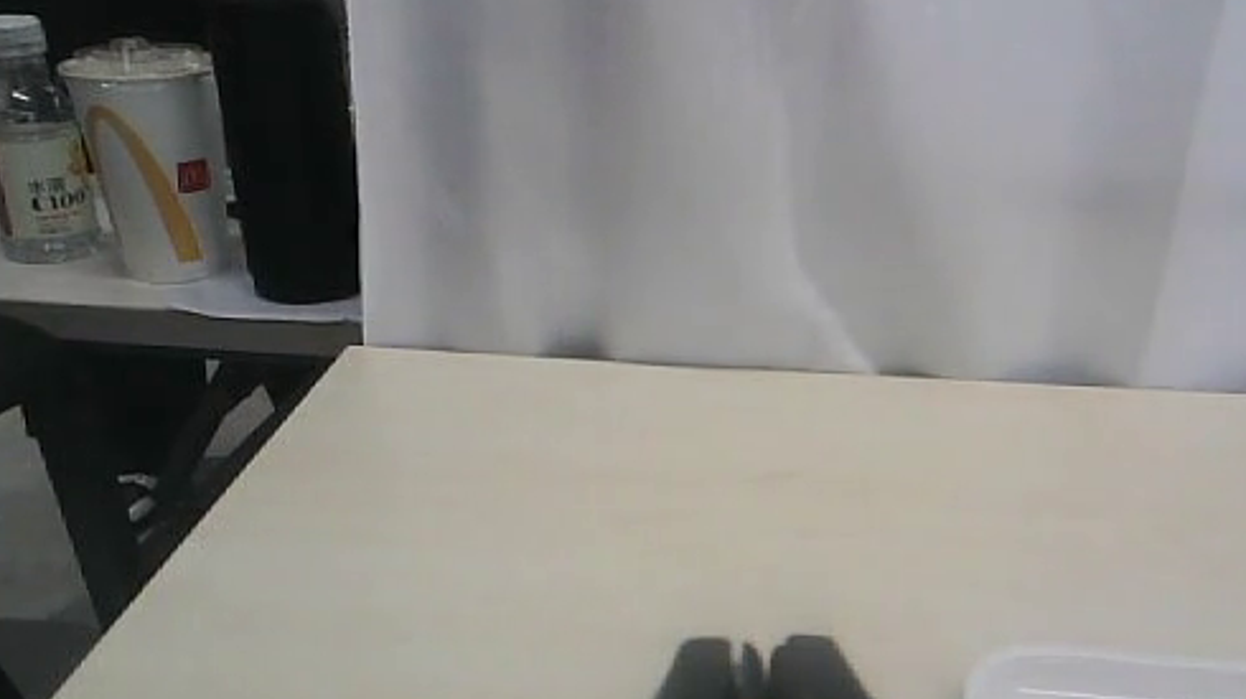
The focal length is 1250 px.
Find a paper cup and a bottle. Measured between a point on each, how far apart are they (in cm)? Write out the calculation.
Paper cup: at (156, 153), depth ≈ 77.4 cm
Bottle: at (29, 141), depth ≈ 81.4 cm
Offset in the image plane ≈ 10.2 cm
Depth offset = 81.4 - 77.4 = 4.0 cm
Total distance = √(offset in the image plane² + depth offset²) = √(10.2² + 4.0²) = 11.0 cm
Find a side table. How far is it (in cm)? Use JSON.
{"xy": [143, 308], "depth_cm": 77.9}
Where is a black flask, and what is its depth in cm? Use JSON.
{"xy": [298, 141], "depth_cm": 74.8}
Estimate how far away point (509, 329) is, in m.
0.689
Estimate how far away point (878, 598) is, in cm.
50.7
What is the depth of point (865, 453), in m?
0.618
